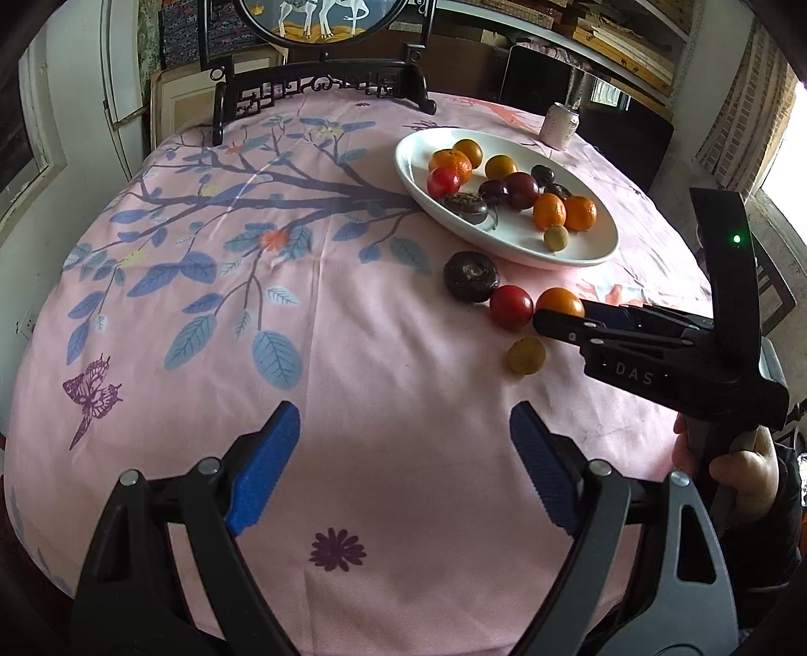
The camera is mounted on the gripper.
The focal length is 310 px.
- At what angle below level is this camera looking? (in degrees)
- 55°
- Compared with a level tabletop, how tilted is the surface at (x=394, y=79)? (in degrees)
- 83°
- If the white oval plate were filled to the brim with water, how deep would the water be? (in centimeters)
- 2.9 centimeters
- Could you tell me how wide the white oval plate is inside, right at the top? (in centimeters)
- 24.5 centimeters
